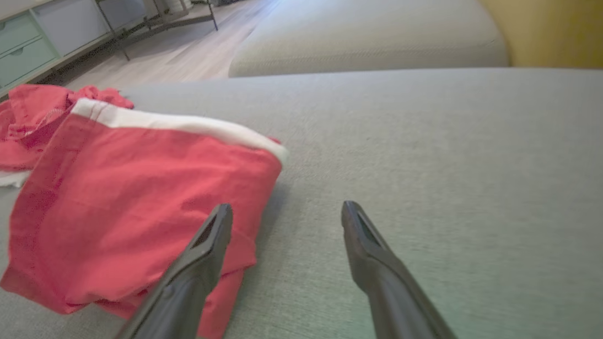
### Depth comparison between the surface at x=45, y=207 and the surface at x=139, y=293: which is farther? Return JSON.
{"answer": "surface at x=45, y=207"}

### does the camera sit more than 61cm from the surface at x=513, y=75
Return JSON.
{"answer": false}

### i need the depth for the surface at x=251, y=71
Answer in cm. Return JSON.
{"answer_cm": 60.0}

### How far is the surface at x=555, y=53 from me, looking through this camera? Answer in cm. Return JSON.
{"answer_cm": 43.5}

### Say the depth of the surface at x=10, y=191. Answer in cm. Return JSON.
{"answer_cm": 29.2}

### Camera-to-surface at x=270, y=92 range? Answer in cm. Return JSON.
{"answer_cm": 35.7}

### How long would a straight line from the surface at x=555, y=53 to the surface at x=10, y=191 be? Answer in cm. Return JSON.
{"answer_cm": 78.2}

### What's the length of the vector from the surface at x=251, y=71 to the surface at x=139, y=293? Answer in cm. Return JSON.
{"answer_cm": 54.1}

